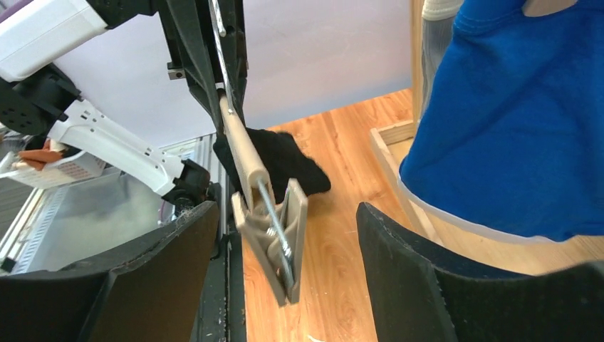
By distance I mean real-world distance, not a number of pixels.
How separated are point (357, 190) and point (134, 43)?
0.588 m

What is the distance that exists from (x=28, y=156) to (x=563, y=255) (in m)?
1.097

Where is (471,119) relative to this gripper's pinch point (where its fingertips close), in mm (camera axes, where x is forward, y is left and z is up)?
(29, -106, 49)

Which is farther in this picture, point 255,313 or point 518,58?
point 255,313

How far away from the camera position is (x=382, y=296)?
0.105 m

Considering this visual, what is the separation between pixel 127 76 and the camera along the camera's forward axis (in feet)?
2.376

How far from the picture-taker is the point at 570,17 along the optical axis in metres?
0.138

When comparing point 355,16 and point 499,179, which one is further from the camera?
point 355,16

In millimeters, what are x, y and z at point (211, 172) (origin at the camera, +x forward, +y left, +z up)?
(763, 218, -9)

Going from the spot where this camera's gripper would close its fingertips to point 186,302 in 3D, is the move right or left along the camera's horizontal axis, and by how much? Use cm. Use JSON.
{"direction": "left", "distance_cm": 3.5}

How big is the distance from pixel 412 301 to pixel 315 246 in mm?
503

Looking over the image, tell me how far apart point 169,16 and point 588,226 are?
1.233 ft

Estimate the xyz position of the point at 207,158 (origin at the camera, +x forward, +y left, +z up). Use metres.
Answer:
(0.805, 0.241, 0.028)

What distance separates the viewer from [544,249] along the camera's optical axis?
1.554 feet

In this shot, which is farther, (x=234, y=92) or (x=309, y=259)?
(x=309, y=259)

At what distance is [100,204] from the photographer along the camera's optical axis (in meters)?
0.782

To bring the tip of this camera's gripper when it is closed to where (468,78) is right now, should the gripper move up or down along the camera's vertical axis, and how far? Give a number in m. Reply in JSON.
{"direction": "up", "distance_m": 0.067}

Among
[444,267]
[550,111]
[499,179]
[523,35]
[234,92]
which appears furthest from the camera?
[234,92]

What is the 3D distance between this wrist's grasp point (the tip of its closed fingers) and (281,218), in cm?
1.7

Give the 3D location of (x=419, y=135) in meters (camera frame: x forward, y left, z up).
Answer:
(0.197, -0.078, 0.022)

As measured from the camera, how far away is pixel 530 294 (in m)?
0.043

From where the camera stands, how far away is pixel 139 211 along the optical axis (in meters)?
0.731

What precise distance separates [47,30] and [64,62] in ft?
1.384

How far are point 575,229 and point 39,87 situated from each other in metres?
0.624

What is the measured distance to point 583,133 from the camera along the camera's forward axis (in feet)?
0.561

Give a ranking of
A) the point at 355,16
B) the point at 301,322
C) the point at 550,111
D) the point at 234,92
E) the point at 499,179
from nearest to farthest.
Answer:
the point at 550,111 → the point at 499,179 → the point at 234,92 → the point at 301,322 → the point at 355,16

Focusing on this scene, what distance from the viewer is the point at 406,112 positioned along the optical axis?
772mm
